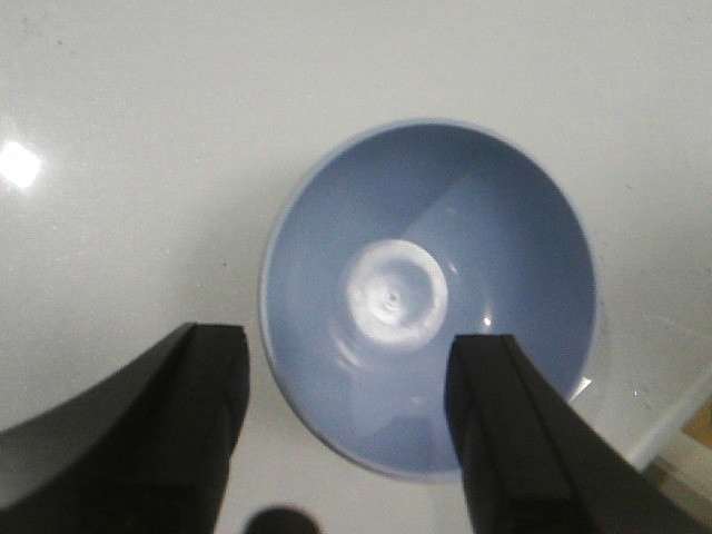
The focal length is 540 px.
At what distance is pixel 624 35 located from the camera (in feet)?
1.01

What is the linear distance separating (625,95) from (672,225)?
7.5cm

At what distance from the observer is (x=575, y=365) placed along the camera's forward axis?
0.21 meters

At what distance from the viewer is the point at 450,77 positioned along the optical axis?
0.959 ft

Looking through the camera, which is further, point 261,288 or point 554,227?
point 554,227

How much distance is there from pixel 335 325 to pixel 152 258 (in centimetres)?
9.4

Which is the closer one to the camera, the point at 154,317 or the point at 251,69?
the point at 154,317

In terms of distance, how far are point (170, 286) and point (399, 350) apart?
4.50 inches

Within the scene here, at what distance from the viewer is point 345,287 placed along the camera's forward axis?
25.8 centimetres

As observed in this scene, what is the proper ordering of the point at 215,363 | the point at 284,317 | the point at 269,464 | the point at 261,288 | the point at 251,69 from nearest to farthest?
the point at 215,363, the point at 261,288, the point at 284,317, the point at 269,464, the point at 251,69

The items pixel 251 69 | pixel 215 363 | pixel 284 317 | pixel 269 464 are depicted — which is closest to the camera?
pixel 215 363

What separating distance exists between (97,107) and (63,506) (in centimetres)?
24.4

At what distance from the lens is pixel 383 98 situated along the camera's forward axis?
28.7cm

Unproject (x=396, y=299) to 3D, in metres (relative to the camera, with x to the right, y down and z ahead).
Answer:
(0.020, 0.029, 0.271)

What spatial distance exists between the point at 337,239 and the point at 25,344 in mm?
150

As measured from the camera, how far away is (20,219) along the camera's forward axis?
10.18 inches

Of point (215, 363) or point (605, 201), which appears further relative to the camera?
point (605, 201)

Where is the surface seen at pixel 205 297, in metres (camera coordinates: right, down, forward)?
(-0.073, 0.027, 0.262)

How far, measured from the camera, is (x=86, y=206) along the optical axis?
263 mm

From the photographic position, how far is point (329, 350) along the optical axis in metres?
0.24

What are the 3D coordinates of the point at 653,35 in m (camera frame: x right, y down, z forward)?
(0.166, -0.116, 0.309)

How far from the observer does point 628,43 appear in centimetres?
30.6

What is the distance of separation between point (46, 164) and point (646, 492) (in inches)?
10.91
